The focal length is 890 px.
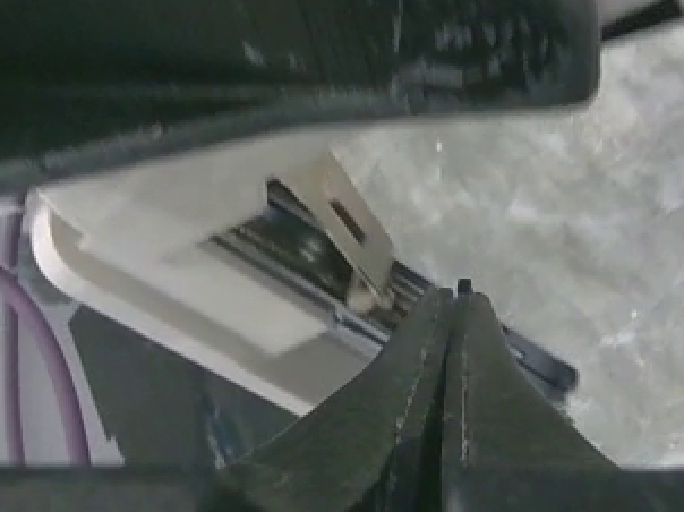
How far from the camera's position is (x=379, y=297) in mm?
139

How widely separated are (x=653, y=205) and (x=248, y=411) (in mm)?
180

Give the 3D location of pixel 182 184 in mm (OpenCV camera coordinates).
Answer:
(-20, -9, 116)

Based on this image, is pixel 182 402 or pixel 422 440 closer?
pixel 422 440

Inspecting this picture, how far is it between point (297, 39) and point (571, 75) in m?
0.02

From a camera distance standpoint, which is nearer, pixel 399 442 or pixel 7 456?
pixel 399 442

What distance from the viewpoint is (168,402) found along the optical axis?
38.6 cm

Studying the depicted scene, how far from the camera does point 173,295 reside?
0.463 feet

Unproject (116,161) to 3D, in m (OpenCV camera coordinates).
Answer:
(-0.021, -0.009, 0.088)

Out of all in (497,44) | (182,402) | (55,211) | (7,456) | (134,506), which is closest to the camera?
(134,506)

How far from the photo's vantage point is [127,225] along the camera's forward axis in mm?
126

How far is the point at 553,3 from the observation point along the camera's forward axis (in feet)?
0.23

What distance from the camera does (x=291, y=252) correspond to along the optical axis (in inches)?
5.31

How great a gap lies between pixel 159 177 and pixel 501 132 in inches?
7.34

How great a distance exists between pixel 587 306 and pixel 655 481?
232 mm

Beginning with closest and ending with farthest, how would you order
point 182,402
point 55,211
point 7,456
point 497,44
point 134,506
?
point 134,506 → point 497,44 → point 55,211 → point 182,402 → point 7,456

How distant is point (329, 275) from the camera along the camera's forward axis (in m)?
0.14

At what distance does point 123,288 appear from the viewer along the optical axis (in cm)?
13.8

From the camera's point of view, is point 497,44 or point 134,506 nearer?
point 134,506

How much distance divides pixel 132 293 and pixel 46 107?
2.13 inches

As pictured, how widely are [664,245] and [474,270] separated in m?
0.07

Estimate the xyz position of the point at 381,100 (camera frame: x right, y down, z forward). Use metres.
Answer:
(0.004, -0.014, 0.079)

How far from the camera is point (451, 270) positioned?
0.29m
